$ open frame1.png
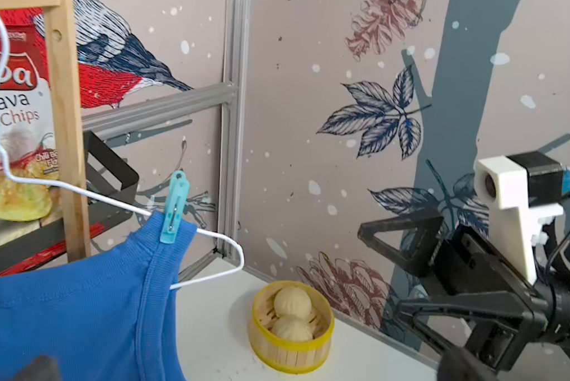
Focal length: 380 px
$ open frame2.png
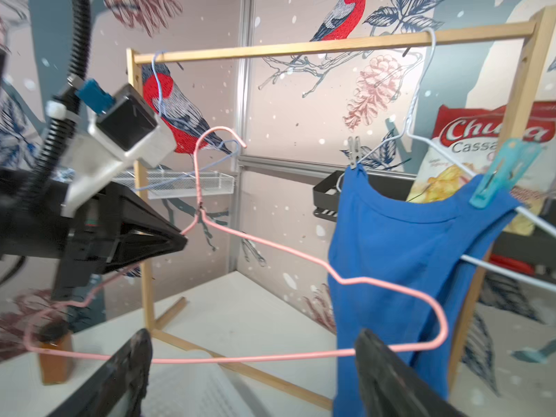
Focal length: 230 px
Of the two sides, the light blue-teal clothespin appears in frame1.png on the left.
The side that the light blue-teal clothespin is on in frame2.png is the right.
